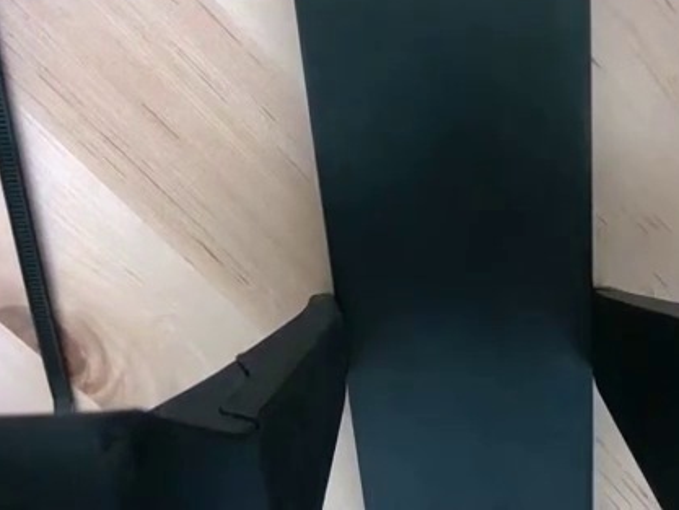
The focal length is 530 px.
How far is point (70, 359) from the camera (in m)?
0.116
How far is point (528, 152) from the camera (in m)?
0.093
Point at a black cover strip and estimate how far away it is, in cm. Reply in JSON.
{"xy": [443, 4], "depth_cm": 8.7}
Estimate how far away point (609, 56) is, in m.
0.098
